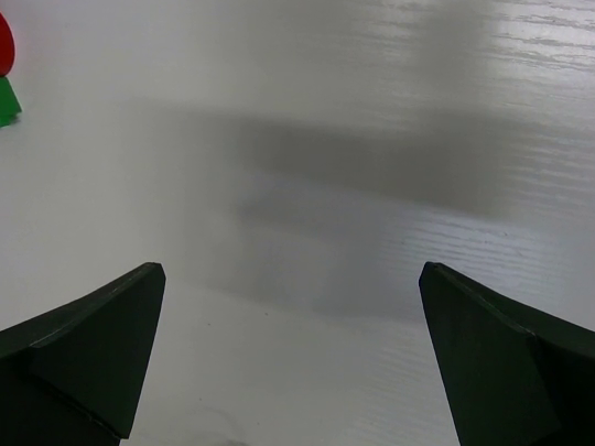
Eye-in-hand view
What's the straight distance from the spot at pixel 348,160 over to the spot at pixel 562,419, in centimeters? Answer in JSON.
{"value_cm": 13}
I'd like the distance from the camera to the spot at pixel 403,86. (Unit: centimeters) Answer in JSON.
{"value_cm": 17}
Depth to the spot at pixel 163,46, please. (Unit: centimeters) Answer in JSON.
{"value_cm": 19}
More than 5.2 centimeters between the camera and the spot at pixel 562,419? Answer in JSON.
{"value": true}
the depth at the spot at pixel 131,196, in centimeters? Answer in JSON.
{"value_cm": 23}
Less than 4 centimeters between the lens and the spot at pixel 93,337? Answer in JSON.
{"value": false}
